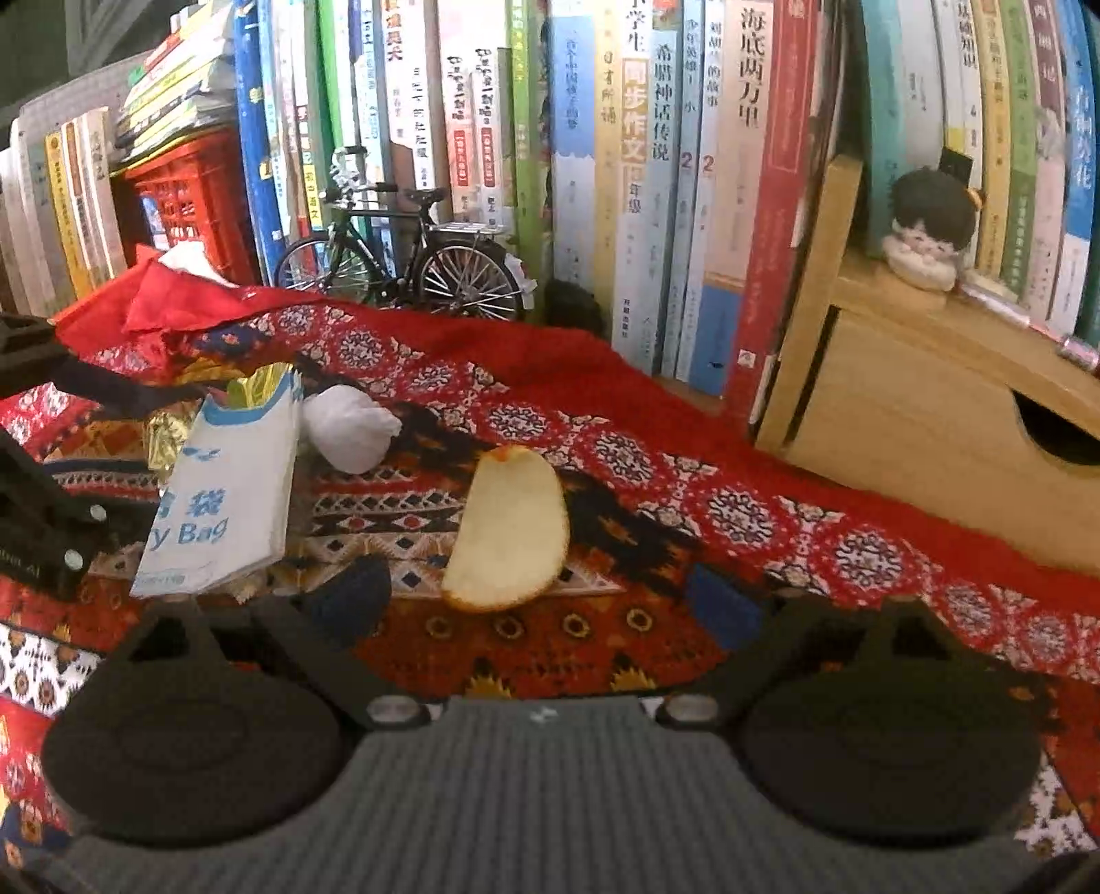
How far into the scene is the apple slice at pixel column 509, row 529, counting from the camera (cm)? A rough figure will do. Spell it out.
=> seventeen centimetres
If I'm looking through this camera, how far away is the patterned desk at pixel column 791, row 522 (cm)? A rough figure will do. Spell it out.
=> eighteen centimetres
Estimate how far the apple slice at pixel column 509, row 529 lies from the patterned desk at pixel column 791, row 522 in the physical scene. Give it in cm. A rough figure will do. Spell it out.
=> eleven centimetres
What's the actual width across the apple slice at pixel column 509, row 529 (cm)? A rough figure will do. Spell it out.
=> four centimetres
